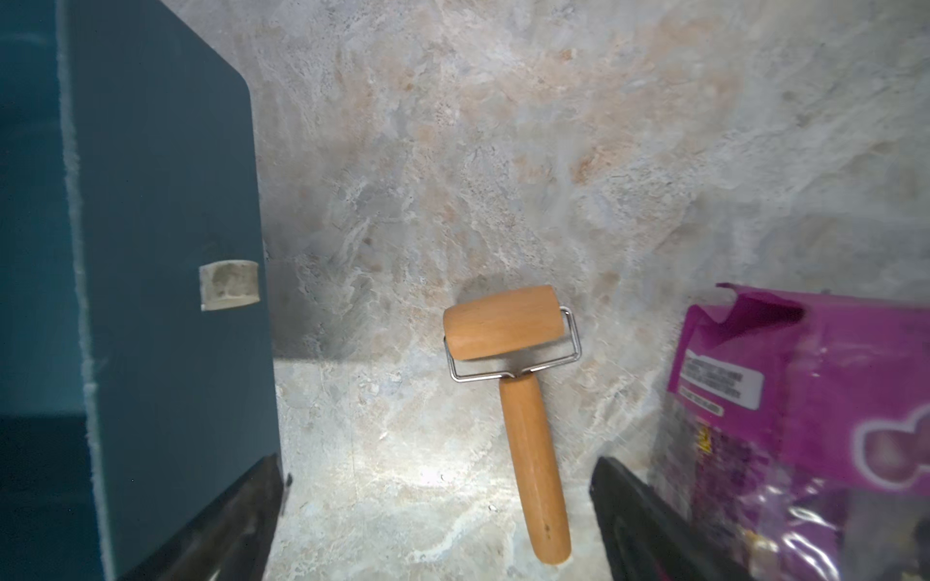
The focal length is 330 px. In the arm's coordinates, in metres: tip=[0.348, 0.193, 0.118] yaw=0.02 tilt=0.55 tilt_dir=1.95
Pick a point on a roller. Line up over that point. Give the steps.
Roller: pixel (508, 321)
Going straight down, the gripper lands at: (484, 389)
Offset right in the picture ~ 0.015 m
Offset up in the picture ~ 0.040 m
Picture right, in the arm's axes = (cos(yaw), sin(yaw)) = (cos(0.02), sin(0.02)) = (1.000, 0.020)
Picture up, in the arm's axes = (-sin(yaw), cos(yaw)) = (-0.020, 1.000)
Move = offset right * picture right + offset up * picture up = 0.015 * (1.000, 0.020) + 0.040 * (-0.020, 1.000) = (0.014, 0.040) m
Goal = tip + move = (0.348, 0.193) + (0.014, 0.040) = (0.362, 0.233) m
Distance to move = sqrt(0.014**2 + 0.040**2) = 0.042 m
Lined up already (within 0.02 m)? 0.042 >= 0.02, so no
